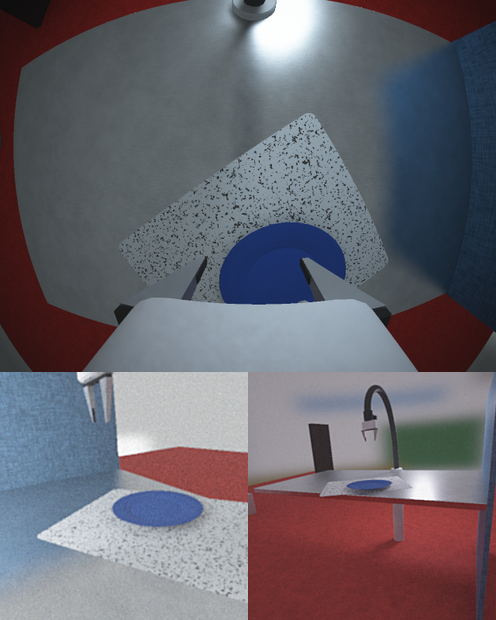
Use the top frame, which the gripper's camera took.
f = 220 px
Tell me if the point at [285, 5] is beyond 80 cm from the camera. No.
